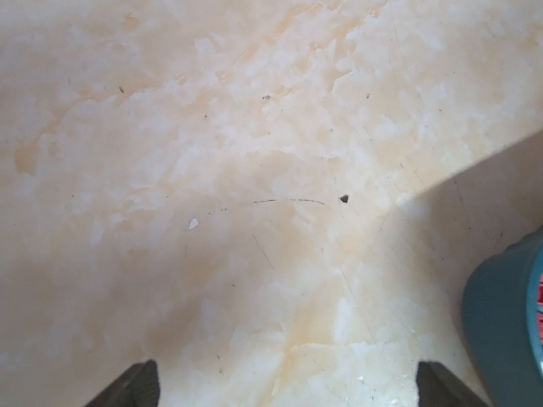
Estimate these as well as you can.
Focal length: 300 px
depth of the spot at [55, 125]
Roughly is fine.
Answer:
19 cm
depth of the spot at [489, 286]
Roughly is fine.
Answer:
16 cm
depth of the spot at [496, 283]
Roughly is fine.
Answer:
15 cm
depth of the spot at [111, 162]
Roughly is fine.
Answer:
19 cm
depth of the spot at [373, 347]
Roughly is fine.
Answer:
18 cm
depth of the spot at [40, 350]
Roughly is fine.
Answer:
16 cm
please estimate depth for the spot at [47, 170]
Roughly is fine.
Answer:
19 cm
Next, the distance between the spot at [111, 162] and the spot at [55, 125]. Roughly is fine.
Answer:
4 cm
